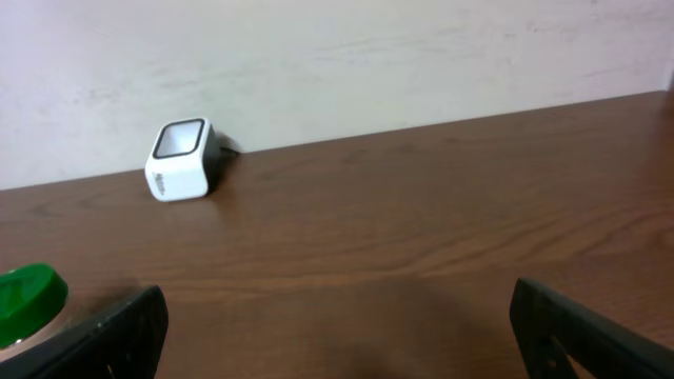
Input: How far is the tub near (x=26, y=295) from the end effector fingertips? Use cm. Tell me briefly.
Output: Distance from the fingertips to the tub: 27.6 centimeters.
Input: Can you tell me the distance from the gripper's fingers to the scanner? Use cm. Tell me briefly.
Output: Measured from the fingertips, the scanner is 44.9 centimeters away.
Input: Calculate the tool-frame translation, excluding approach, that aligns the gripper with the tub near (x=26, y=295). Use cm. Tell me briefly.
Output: It's 22.6 centimeters left and 10.3 centimeters down.
